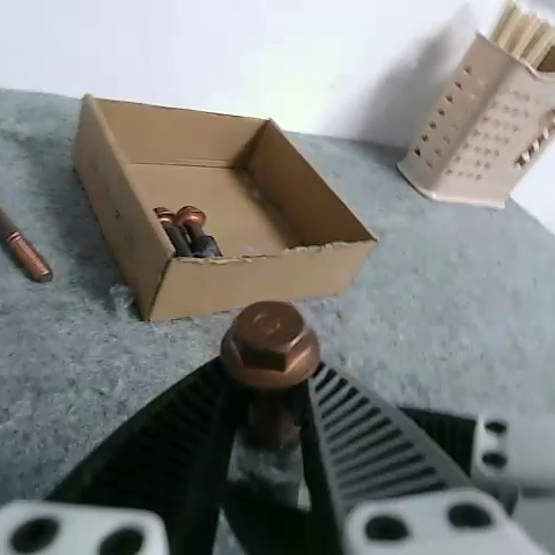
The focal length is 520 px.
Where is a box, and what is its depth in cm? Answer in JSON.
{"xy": [149, 172], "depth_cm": 39.5}
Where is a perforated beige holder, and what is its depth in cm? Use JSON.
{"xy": [501, 109], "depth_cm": 51.7}
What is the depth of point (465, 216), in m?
0.582
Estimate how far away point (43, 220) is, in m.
0.313
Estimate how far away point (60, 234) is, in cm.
31.0
